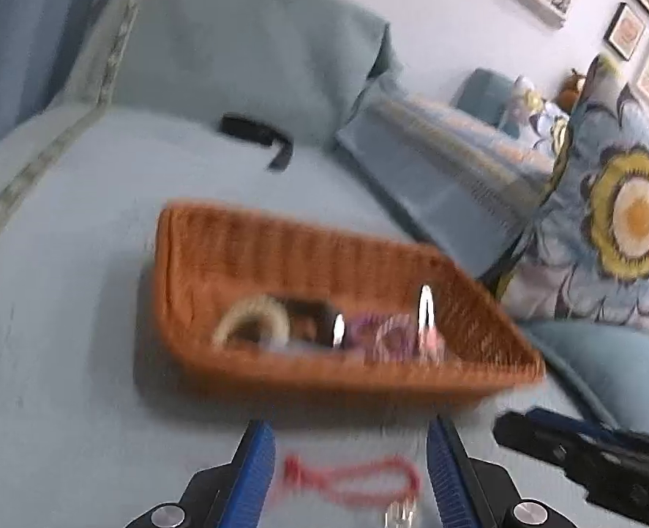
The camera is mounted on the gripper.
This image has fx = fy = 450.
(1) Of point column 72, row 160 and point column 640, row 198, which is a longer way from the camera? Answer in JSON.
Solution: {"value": "point column 72, row 160"}
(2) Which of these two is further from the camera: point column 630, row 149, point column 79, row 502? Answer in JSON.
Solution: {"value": "point column 630, row 149"}
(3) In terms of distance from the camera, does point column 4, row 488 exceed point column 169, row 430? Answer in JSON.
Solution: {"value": false}
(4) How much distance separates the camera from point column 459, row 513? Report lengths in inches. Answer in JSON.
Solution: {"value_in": 3.1}
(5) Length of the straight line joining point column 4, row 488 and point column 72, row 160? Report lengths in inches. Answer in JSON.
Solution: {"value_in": 20.2}
